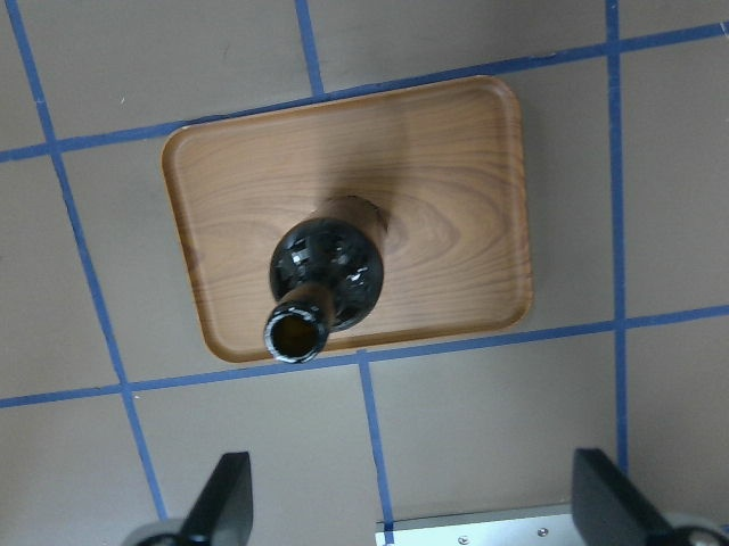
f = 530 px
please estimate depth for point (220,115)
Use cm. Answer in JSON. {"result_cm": 45.9}
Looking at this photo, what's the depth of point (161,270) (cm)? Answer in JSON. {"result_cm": 49.7}
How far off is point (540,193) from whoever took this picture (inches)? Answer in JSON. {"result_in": 18.2}
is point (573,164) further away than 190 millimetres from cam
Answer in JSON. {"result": true}
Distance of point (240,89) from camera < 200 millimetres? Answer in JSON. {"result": false}
